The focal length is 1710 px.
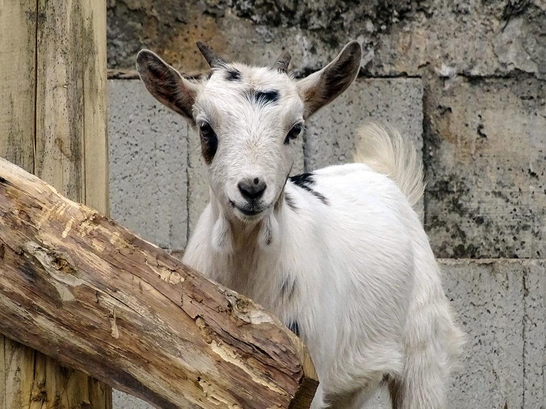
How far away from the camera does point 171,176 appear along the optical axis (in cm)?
1094

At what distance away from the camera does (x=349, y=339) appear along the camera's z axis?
830 centimetres

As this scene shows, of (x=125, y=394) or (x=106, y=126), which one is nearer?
(x=106, y=126)

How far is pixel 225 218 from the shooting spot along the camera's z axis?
22.9 ft

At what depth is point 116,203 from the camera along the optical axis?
10.8m

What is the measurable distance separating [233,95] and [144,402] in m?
4.42

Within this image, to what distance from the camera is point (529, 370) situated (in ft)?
38.2

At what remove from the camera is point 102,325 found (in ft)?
17.9

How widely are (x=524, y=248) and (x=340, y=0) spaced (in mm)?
2127

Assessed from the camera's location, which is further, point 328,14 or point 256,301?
point 328,14

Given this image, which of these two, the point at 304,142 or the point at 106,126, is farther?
the point at 304,142

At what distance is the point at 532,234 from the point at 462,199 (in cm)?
55

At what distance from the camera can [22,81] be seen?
5977 millimetres

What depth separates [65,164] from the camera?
6.07 metres

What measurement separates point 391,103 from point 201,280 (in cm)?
614

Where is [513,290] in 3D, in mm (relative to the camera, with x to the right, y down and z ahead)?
(1626, 581, 11578)

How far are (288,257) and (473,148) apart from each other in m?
4.74

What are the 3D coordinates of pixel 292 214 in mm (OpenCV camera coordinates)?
(88, 45, 7594)

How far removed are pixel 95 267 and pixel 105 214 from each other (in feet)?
3.12

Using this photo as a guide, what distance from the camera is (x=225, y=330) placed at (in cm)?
533

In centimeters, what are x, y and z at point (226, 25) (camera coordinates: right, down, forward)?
(-30, -117, 1114)
